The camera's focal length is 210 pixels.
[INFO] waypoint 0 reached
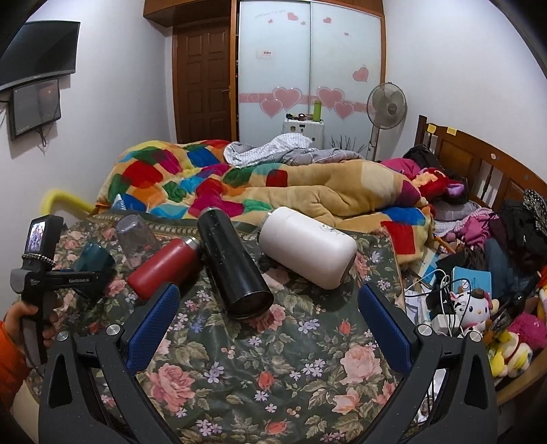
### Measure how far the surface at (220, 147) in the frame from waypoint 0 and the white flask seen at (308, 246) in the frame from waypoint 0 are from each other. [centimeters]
91.2 cm

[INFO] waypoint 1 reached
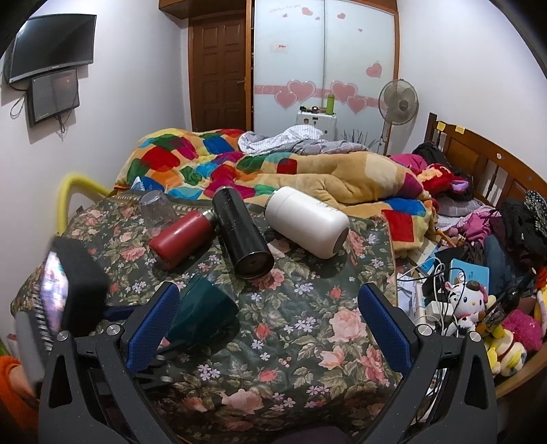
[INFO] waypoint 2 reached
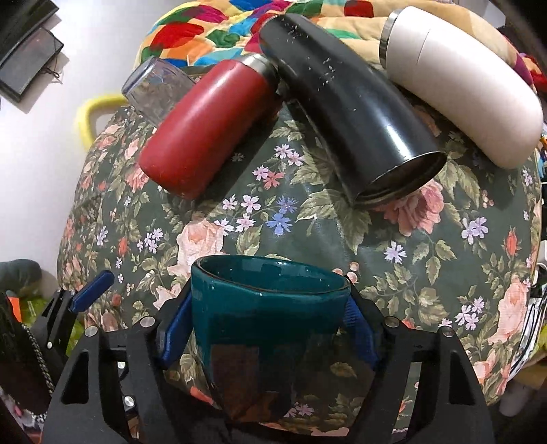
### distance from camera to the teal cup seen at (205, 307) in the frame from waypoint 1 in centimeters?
21.1 cm

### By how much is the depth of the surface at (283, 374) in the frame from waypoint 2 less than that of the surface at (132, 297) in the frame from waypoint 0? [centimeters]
19.7 cm

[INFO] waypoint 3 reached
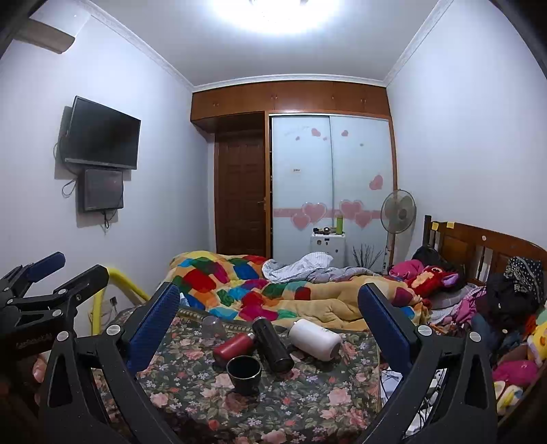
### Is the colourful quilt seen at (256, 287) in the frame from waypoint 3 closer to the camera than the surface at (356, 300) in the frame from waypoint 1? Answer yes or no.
No

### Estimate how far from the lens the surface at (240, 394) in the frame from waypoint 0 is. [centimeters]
17.4 cm

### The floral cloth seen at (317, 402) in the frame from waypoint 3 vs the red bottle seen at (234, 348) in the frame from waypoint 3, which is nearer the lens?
The floral cloth

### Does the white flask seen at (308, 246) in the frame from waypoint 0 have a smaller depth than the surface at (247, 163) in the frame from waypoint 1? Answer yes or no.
Yes

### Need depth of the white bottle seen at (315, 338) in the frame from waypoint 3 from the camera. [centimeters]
46.5 cm

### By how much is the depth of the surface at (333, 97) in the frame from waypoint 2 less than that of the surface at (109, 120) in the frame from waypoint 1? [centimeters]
109.2 cm

